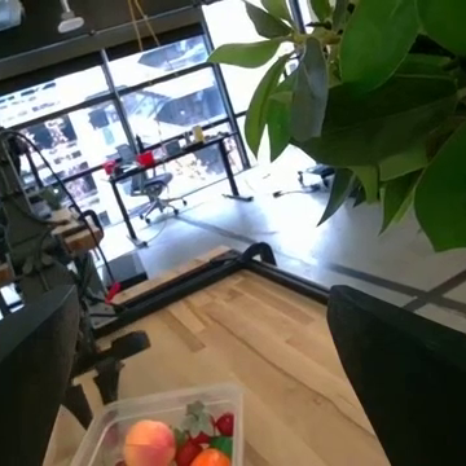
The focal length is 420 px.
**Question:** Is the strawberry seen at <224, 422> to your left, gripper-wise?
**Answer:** no

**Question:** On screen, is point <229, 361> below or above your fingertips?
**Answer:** In the camera image, point <229, 361> is below the fingertips.

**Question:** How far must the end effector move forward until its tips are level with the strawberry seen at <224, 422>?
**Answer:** 25 centimeters along the approach axis.

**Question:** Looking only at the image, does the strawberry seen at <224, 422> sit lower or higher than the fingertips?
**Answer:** In the image, the strawberry seen at <224, 422> appears lower than the fingertips.

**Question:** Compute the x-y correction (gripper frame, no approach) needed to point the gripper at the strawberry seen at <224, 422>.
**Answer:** Shift 4 centimeters to the right and 28 centimeters down.

